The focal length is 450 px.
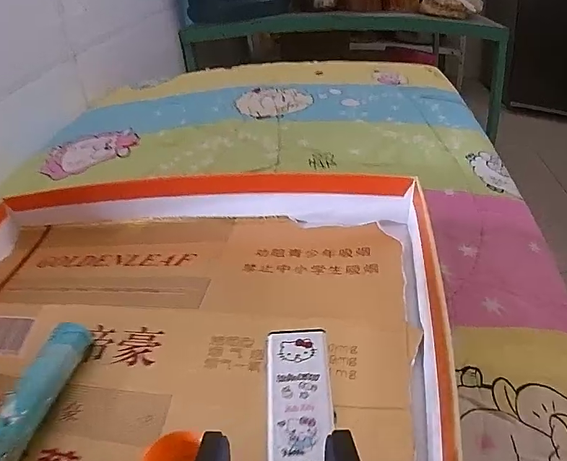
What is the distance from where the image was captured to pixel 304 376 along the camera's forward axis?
6.63 inches

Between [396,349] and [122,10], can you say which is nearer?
[396,349]

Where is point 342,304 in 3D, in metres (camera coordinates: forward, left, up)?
(0.215, -0.029, -0.036)

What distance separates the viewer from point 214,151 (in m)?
0.38

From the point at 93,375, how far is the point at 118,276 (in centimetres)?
7.3

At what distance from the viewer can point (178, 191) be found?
11.08 inches

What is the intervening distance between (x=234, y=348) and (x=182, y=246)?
93 millimetres

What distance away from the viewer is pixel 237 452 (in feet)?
0.51

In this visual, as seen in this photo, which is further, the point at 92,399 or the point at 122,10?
the point at 122,10

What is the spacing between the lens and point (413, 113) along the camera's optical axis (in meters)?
0.44

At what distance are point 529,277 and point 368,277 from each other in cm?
9.8

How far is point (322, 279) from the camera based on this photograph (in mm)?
231

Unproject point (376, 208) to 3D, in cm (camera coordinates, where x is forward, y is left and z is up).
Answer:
(26.4, -5.6, 1.4)

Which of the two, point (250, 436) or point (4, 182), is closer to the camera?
point (250, 436)

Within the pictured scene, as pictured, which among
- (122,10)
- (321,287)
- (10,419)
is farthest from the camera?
(122,10)

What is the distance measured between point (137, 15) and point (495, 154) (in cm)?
75.1

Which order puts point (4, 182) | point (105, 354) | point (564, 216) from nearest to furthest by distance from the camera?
point (105, 354) → point (4, 182) → point (564, 216)

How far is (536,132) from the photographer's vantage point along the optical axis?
5.652ft

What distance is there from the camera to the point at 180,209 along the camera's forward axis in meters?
0.29

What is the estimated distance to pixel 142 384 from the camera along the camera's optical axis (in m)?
0.18

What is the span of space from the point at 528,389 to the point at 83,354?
215 millimetres

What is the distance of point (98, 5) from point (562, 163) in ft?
5.30

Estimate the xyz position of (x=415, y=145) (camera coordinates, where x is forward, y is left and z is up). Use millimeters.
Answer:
(371, -113, 77)
